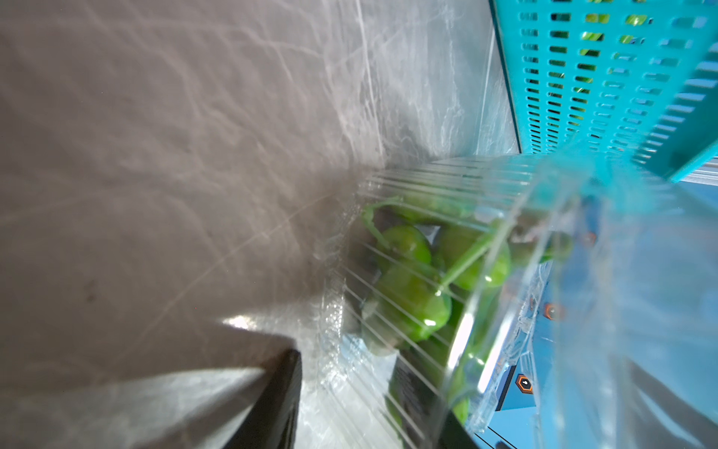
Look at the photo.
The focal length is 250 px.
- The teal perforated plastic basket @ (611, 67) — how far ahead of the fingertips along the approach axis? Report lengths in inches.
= 3.2
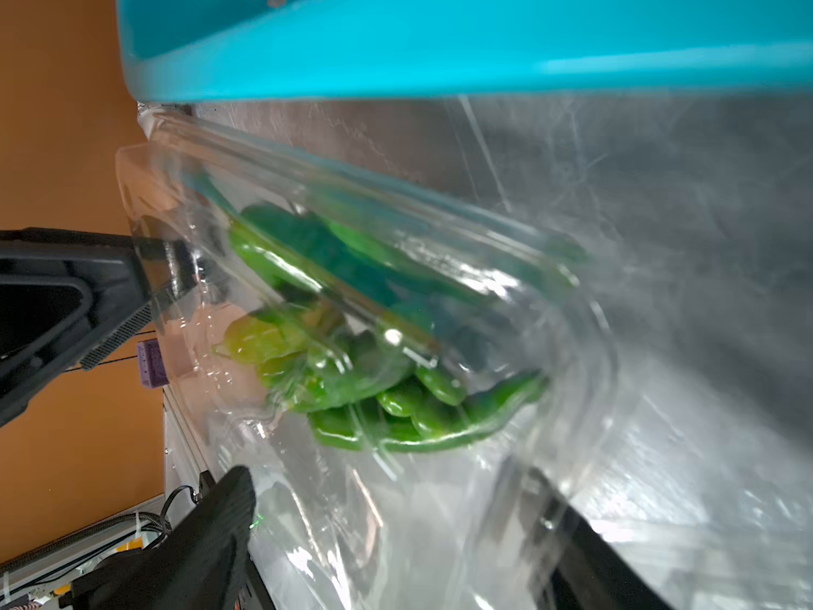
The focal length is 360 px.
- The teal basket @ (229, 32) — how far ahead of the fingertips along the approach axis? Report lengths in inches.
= 1.2
